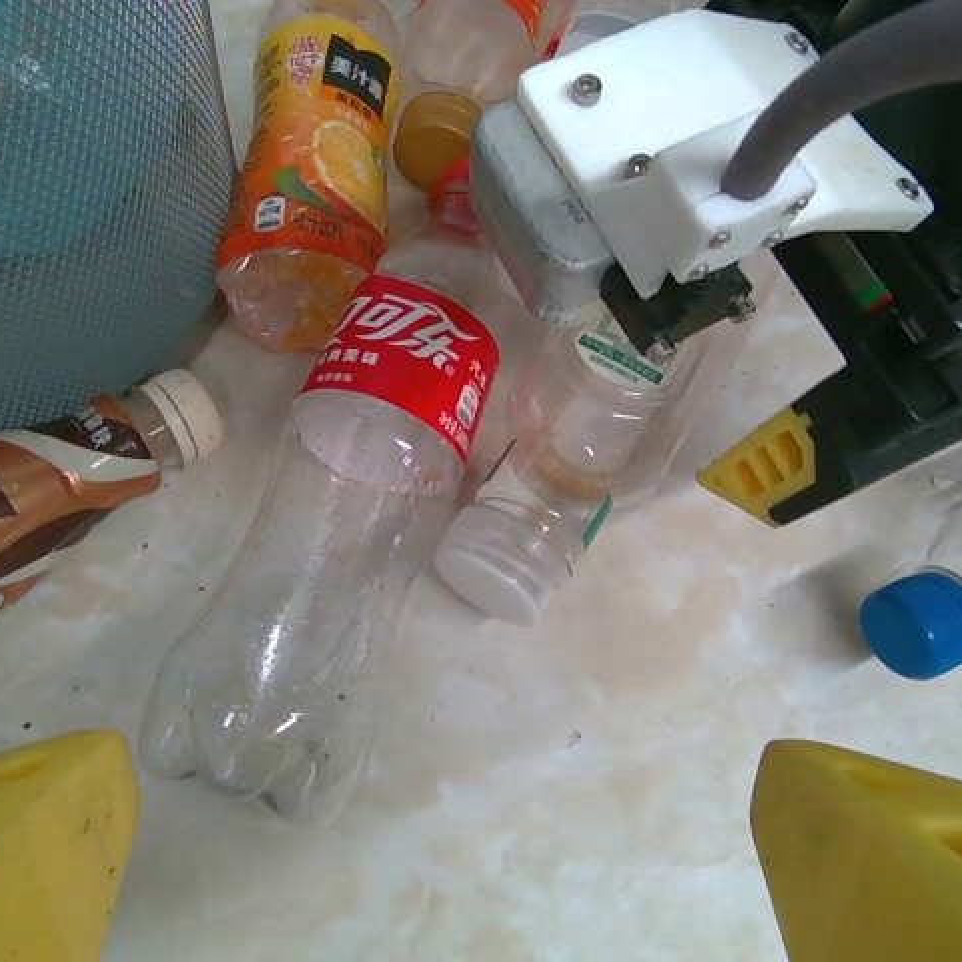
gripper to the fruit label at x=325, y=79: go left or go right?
Left.

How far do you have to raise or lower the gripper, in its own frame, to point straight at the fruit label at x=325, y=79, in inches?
3 in up.

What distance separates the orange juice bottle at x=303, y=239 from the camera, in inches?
Approximately 10 in.

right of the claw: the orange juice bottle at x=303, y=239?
No.

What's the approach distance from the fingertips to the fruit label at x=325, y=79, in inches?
Approximately 11 in.

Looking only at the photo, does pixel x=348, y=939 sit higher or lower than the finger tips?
Lower.

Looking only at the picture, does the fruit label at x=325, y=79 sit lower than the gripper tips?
No.

